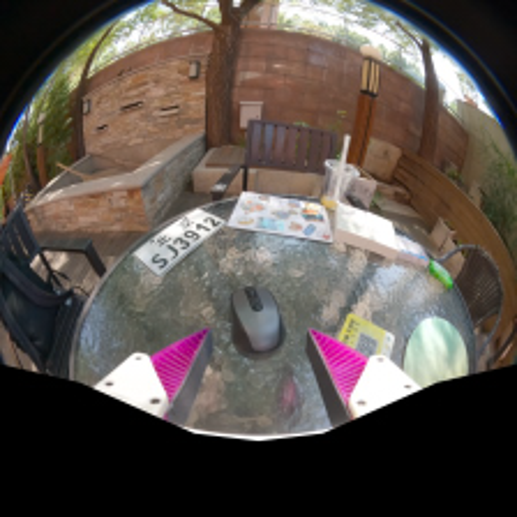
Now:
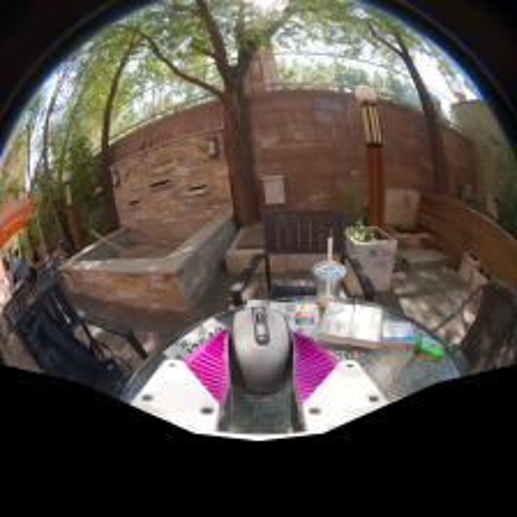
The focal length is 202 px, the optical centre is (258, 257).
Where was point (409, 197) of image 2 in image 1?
[390, 151]
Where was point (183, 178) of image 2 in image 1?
[156, 99]
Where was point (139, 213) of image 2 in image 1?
[106, 137]
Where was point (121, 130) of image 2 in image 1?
[101, 64]
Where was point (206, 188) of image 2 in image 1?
[179, 108]
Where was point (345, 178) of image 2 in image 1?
[327, 117]
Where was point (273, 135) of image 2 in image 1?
[260, 65]
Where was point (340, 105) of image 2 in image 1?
[338, 53]
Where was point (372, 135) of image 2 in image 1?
[369, 84]
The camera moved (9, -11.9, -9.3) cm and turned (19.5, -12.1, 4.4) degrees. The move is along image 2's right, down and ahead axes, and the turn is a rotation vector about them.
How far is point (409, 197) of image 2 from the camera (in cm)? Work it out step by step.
In image 1: (390, 151)
Lens distortion: too large to triangulate
Depth by eye ≈ 261.6 cm
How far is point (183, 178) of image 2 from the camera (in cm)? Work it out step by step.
In image 1: (156, 99)
Lens distortion: too large to triangulate
Depth by eye ≈ 302.2 cm
